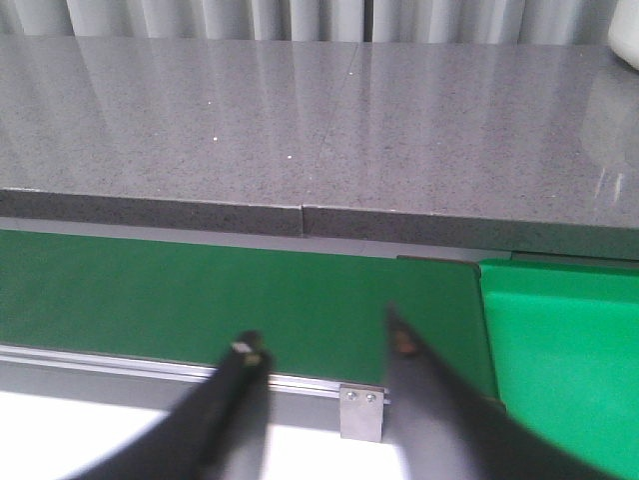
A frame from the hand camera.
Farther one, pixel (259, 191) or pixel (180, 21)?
pixel (180, 21)
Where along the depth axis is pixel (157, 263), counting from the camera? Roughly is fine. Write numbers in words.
forty-nine centimetres
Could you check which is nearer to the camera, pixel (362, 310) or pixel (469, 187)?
pixel (362, 310)
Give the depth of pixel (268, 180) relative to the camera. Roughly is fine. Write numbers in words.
fifty-seven centimetres
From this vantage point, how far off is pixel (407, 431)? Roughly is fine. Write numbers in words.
eleven centimetres
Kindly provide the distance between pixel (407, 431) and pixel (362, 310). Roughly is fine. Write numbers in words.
thirty-two centimetres
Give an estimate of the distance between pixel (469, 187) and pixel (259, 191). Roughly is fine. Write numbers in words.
twenty-three centimetres
